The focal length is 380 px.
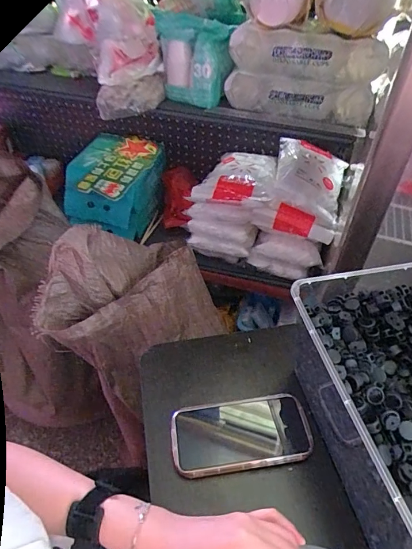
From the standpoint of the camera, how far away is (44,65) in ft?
3.06

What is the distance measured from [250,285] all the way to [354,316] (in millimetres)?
615

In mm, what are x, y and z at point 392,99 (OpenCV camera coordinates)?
(256, -240, 527)

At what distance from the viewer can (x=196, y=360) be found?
0.54 metres

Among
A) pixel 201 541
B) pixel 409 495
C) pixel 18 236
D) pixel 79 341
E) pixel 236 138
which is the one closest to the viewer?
pixel 409 495

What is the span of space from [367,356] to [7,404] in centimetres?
90.8

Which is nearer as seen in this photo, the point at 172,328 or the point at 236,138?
the point at 172,328

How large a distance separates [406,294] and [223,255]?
0.60 m

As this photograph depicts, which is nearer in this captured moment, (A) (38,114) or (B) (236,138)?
(B) (236,138)

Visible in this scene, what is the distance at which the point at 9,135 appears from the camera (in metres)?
1.35

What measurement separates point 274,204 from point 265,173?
5.26 inches

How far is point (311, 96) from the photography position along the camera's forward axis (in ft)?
2.37

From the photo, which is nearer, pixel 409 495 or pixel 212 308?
pixel 409 495

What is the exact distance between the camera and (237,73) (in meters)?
0.76

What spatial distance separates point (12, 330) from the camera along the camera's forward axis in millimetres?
920

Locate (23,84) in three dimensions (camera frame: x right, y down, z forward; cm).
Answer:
(-46.2, -48.0, 97.0)

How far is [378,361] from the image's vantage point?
42.5 cm

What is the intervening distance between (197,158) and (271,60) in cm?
50.8

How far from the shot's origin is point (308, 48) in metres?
0.68

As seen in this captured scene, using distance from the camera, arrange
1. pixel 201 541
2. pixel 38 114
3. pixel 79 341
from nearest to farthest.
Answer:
pixel 201 541 → pixel 79 341 → pixel 38 114

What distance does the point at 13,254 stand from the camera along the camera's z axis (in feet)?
2.84

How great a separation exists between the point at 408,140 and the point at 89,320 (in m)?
0.56

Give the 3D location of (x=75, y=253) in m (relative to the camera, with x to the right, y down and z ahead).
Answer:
(-0.226, -0.036, 0.662)
